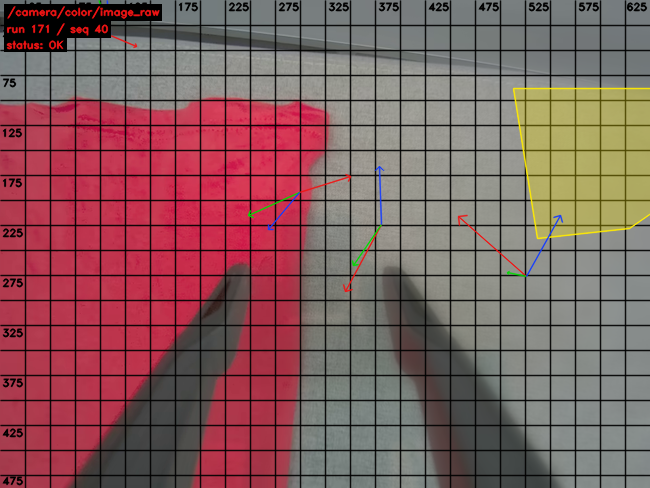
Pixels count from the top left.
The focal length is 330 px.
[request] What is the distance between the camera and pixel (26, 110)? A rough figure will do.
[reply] Roughly 180 millimeters
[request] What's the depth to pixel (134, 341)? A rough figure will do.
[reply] Roughly 166 millimeters
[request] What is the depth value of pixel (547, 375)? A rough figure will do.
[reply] Roughly 173 millimeters
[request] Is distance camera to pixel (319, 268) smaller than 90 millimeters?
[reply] No
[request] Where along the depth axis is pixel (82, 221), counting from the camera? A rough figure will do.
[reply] Roughly 173 millimeters
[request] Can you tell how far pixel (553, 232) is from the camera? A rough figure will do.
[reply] Roughly 180 millimeters
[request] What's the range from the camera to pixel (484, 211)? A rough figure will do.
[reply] Roughly 180 millimeters
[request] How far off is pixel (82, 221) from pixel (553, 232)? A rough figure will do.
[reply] Roughly 253 millimeters
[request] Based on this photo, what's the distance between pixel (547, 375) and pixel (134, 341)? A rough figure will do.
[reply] Roughly 213 millimeters
